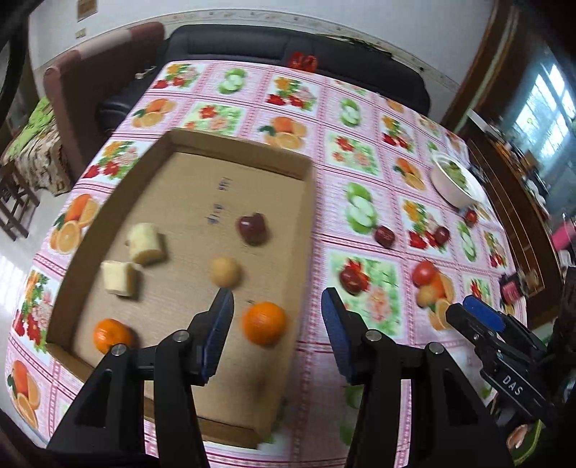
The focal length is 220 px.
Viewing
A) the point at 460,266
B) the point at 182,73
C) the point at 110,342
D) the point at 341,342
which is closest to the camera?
the point at 341,342

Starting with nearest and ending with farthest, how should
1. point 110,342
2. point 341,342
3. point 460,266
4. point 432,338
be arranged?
1. point 341,342
2. point 110,342
3. point 432,338
4. point 460,266

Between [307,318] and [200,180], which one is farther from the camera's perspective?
[200,180]

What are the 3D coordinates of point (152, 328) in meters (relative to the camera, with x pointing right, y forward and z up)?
(-0.109, 0.161, -0.081)

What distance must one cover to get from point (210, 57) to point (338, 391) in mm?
1601

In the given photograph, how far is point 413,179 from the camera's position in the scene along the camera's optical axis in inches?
13.81

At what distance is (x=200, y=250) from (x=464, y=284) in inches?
14.92

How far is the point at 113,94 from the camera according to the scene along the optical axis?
2.682 ft

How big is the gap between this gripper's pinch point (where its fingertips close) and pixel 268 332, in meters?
0.04

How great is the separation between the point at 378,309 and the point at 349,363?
170 mm

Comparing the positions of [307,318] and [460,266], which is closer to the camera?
[307,318]

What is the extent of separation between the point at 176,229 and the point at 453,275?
0.38 metres

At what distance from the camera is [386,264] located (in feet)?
0.81

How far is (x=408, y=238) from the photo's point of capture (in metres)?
0.27

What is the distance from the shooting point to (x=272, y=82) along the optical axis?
0.37m

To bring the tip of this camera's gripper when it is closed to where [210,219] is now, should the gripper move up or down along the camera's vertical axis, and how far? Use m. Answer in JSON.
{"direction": "up", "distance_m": 0.053}

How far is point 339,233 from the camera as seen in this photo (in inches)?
10.13

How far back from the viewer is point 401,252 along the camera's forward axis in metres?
0.26

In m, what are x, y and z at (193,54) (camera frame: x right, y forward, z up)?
(-0.532, 0.993, 1.170)

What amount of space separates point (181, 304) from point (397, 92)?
1.64 meters

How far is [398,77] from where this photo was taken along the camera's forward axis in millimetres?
1023

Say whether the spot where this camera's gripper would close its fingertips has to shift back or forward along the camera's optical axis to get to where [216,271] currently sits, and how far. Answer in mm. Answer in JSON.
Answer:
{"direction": "forward", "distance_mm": 50}

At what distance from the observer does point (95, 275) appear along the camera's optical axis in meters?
0.17

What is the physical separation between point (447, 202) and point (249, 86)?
1.486ft

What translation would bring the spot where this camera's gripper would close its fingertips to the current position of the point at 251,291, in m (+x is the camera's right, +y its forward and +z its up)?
(-0.022, 0.067, -0.016)

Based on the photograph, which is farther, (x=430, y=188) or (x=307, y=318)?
(x=430, y=188)

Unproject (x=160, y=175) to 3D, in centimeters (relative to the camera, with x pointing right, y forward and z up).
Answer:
(-15.0, 25.2, 7.8)
